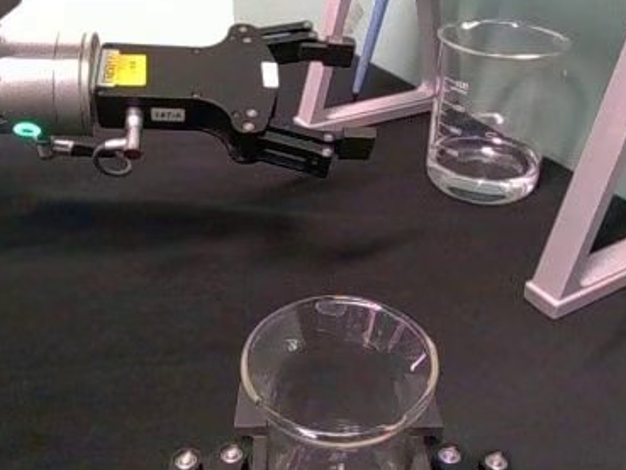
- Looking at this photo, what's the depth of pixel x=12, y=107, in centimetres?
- I'd say 33.0 centimetres.
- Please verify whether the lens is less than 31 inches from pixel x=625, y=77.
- yep
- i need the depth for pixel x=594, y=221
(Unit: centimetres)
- The camera is 36.8 centimetres from pixel x=594, y=221.
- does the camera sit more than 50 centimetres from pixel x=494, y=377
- nope
